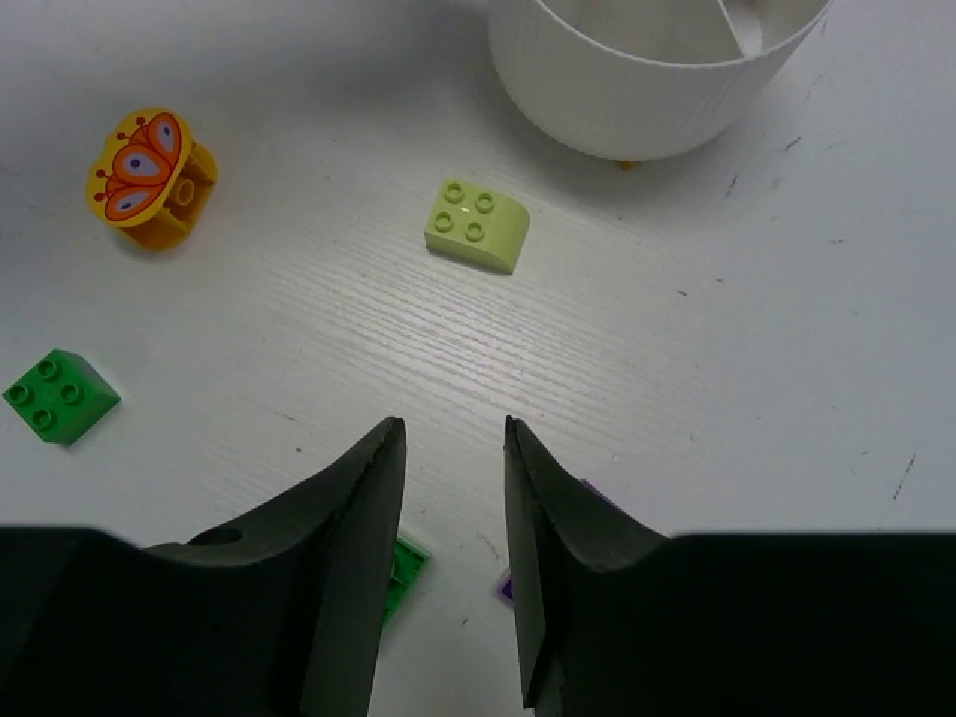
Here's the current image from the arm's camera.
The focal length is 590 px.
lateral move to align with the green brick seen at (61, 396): 7.3 inches to the left
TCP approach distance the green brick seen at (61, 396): 2.9 inches
